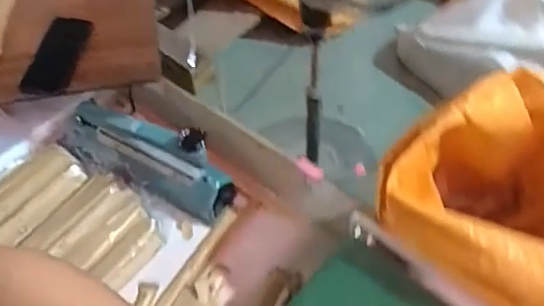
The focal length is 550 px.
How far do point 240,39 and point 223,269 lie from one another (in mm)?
1035

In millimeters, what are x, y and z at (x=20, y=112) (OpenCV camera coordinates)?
(-467, -76, 1016)

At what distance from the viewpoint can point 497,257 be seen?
619 mm

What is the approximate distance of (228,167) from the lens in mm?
957

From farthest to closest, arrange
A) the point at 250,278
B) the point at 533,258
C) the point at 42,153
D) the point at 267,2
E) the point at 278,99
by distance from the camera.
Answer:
the point at 278,99 > the point at 267,2 > the point at 42,153 > the point at 250,278 > the point at 533,258

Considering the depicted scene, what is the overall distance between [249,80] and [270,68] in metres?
0.089

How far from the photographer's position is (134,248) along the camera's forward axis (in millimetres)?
907

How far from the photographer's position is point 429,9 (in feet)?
5.656

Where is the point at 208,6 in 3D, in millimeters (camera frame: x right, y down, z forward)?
(-202, -466, 1745)

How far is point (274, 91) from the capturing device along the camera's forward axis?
1.852 m

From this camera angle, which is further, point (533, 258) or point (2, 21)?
point (2, 21)

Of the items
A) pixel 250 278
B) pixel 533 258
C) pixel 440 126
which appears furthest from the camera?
pixel 250 278

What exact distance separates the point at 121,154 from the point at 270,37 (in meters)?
0.936

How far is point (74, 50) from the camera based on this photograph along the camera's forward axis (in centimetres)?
100.2

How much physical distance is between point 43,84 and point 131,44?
0.168 m

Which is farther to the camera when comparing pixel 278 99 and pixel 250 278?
pixel 278 99

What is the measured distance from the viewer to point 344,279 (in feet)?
2.440

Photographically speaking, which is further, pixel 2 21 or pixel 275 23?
pixel 275 23

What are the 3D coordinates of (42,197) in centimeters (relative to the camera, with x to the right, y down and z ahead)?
(-40.2, 7.9, 96.0)

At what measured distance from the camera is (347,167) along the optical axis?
144.5cm

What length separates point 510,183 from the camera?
3.647ft

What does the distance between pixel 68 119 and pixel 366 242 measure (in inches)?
22.92

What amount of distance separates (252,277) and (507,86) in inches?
18.66
